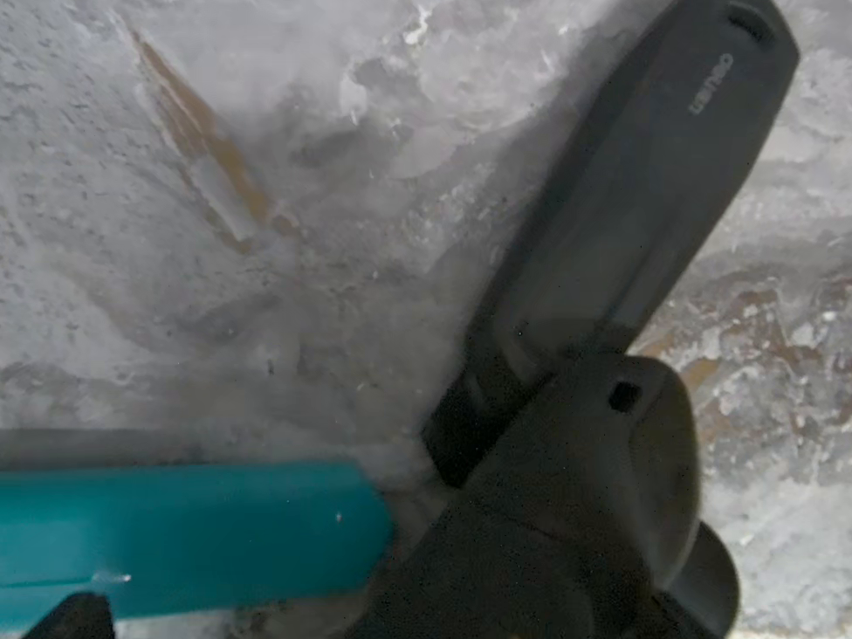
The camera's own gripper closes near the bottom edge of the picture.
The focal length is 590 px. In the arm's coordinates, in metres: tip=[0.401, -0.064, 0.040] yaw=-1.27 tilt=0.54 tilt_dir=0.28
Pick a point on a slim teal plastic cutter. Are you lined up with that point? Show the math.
Slim teal plastic cutter: pixel (2, 554)
Going straight down, the gripper lands at: (375, 634)
Gap right in the image ~ -0.071 m
Gap up in the image ~ 0.007 m
Image right, in the arm's axes = (cos(yaw), sin(yaw)) = (cos(-1.27), sin(-1.27)) = (0.296, -0.955)
Image up, in the arm's axes = (-sin(yaw), cos(yaw)) = (0.955, 0.296)
Move = gap right * image right + gap up * image up = -0.071 * (0.296, -0.955) + 0.007 * (0.955, 0.296) = (-0.014, 0.070) m
Target = tip + move = (0.401, -0.064) + (-0.014, 0.070) = (0.387, 0.006) m
Length of the move = sqrt((-0.014)**2 + 0.070**2) = 0.071 m
Lined up (within 0.02 m)? 0.071 >= 0.02, so no
